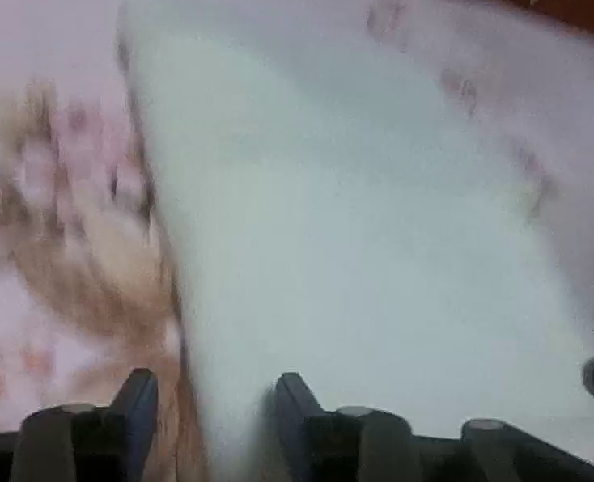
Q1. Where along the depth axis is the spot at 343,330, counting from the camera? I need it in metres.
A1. Somewhere near 0.192 metres.

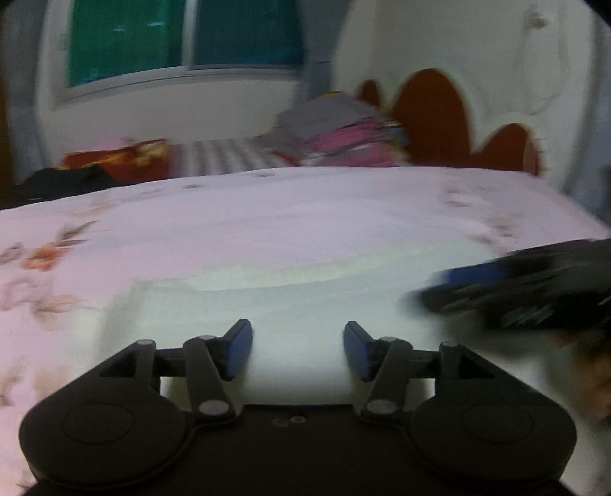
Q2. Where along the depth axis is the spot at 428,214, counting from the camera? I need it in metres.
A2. Somewhere near 0.336 metres.

